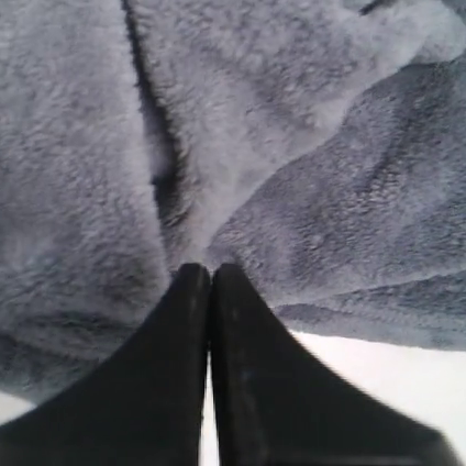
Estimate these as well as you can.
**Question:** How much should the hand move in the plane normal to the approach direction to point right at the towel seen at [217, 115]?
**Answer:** 0.003m right, 0.037m up

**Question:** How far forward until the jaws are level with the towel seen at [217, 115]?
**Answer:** 0.049m

